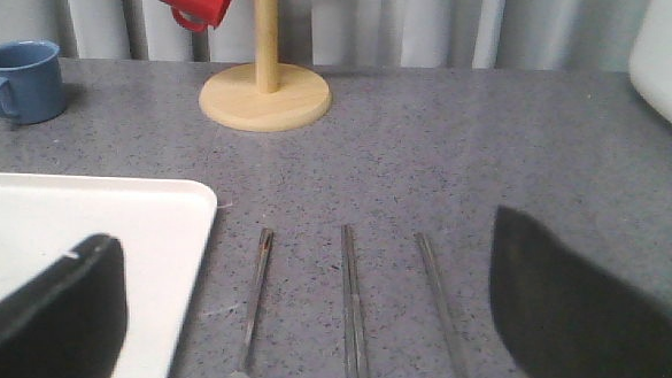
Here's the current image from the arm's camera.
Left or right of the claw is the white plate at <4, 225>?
left
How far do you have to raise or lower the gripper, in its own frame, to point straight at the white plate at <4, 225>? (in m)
down: 0.170 m
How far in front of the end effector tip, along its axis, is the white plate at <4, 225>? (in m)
~0.294 m
